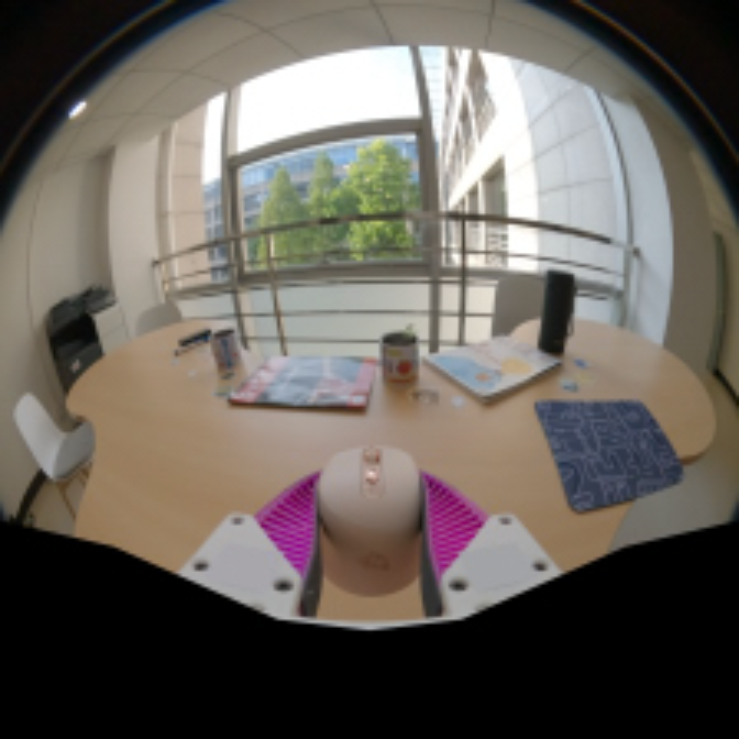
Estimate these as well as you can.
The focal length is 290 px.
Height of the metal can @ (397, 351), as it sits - 3 in
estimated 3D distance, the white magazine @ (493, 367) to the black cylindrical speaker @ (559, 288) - 11 in
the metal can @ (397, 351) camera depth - 21 in
